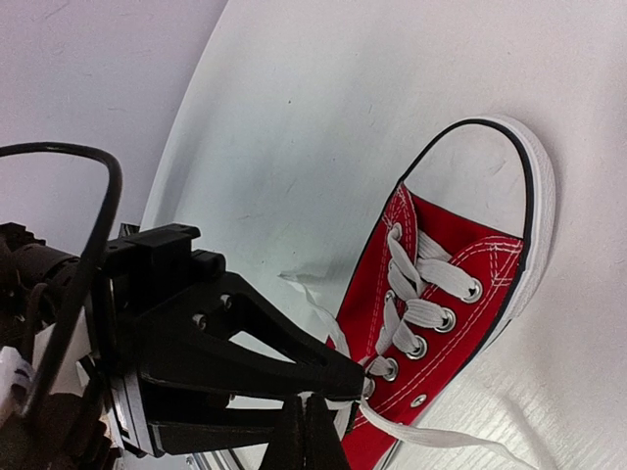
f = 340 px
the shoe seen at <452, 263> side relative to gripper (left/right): right
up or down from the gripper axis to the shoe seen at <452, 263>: up
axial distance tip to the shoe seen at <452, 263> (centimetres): 4.5
